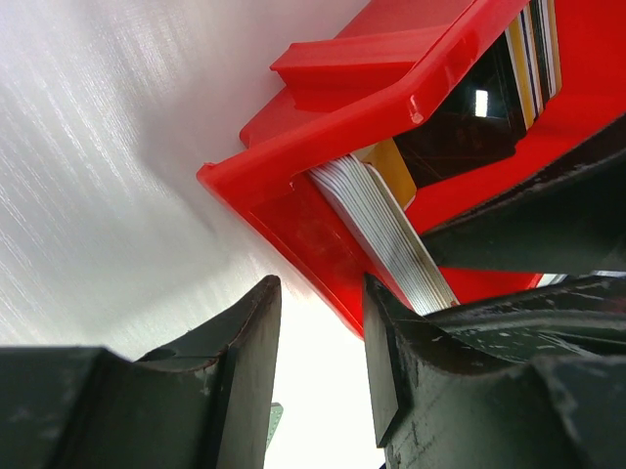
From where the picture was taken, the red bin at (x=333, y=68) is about 4 inches away.
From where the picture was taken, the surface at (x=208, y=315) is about 6 inches away.
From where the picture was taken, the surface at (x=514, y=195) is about 4 inches away.
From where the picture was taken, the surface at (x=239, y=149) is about 6 inches away.
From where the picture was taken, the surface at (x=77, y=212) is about 5 inches away.
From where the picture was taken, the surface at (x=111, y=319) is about 5 inches away.
